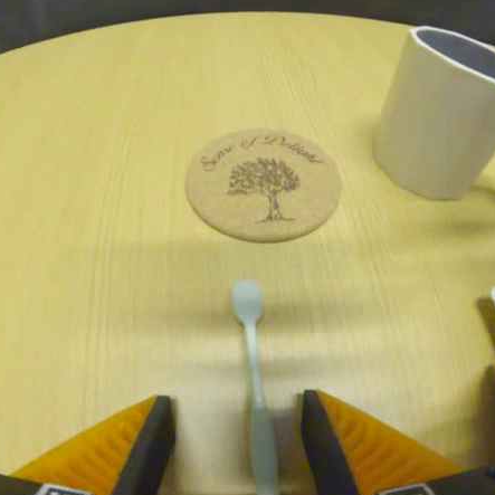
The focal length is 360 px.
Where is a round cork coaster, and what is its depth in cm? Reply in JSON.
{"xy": [265, 187], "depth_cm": 21.0}
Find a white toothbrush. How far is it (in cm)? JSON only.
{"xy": [250, 315], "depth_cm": 16.7}
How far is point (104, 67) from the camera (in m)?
0.29
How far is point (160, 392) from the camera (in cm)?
15.3
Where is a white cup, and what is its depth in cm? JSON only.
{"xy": [458, 94], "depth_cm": 14.1}
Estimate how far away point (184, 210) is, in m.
0.20
